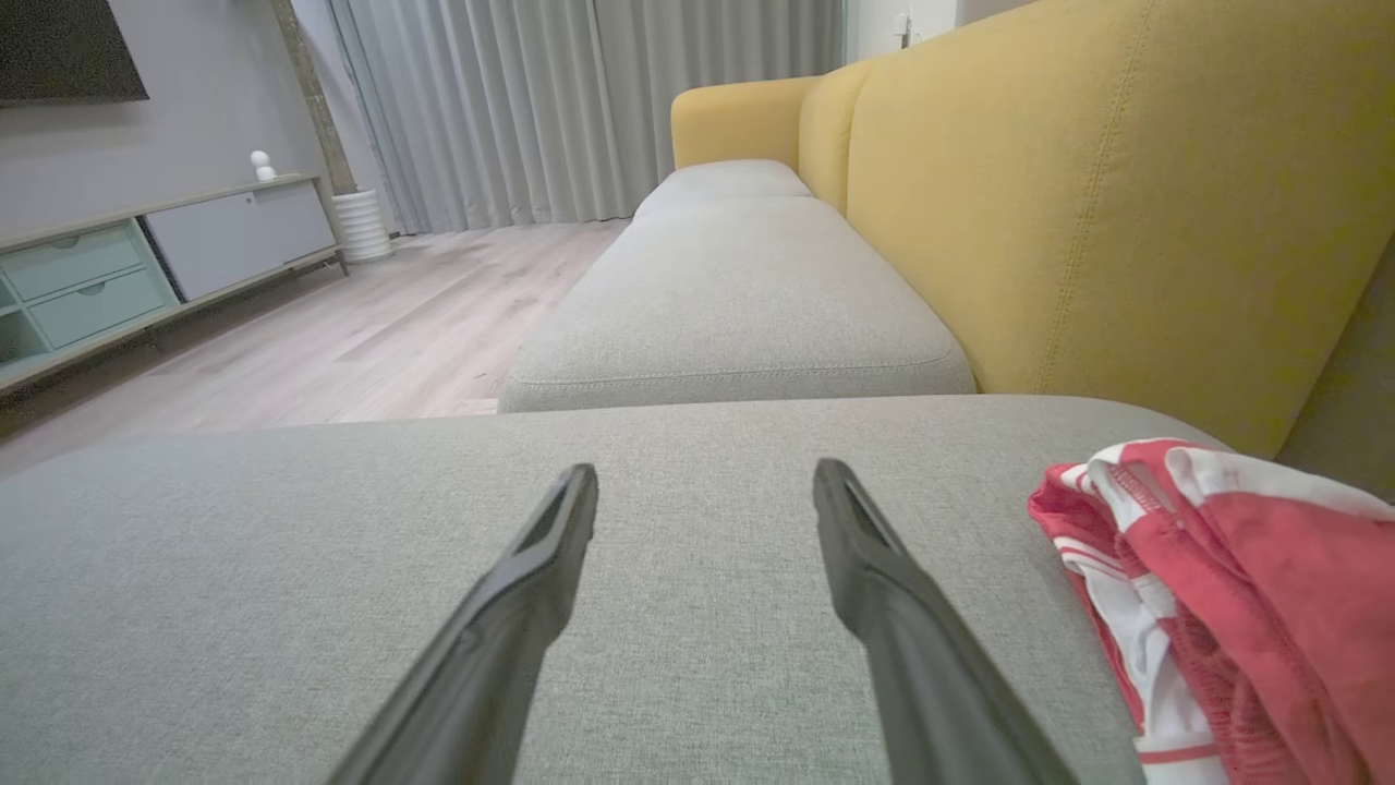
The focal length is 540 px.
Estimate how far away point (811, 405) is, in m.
0.443
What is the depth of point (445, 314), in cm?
203.3
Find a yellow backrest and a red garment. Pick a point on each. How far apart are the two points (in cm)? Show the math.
Yellow backrest: at (1120, 154), depth: about 43.2 cm
Red garment: at (1266, 541), depth: about 16.1 cm
Offset in the image plane: about 31.9 cm
Depth offset = 43.2 - 16.1 = 27.1 cm
Distance = sqrt(offset in the image plane^2 + depth offset^2) = sqrt(31.9^2 + 27.1^2) = 41.9 cm
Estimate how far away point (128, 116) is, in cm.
200.1
